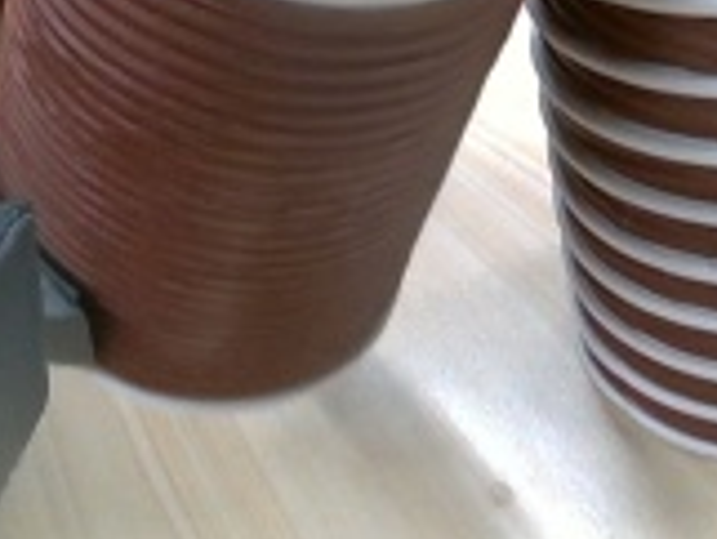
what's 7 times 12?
84
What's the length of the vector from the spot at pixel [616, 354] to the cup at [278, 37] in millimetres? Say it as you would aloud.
One hundred thirty-six millimetres.
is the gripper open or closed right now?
Only one grey finger is in view, at the left edge, so I can't tell for sure.
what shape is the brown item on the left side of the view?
It's a round tapered form, narrower toward the bottom.
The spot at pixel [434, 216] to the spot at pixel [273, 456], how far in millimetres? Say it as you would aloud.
Ninety-two millimetres.
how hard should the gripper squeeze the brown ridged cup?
gently, so it doesn't crush
